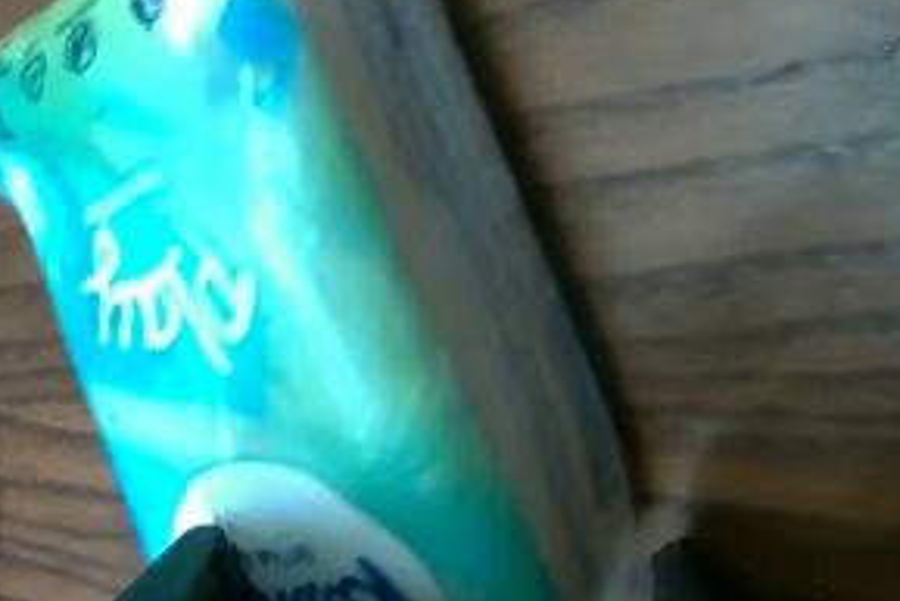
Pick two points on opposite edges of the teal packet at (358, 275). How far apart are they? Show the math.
Physical size ≈ 4.6 cm
Edge pixels: (84, 387), (522, 209)
Size in the image = √((522 - 84)² + (387 - 209)²) = 473 px
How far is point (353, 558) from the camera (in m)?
0.09
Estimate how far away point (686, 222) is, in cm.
9.3
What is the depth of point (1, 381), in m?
0.16
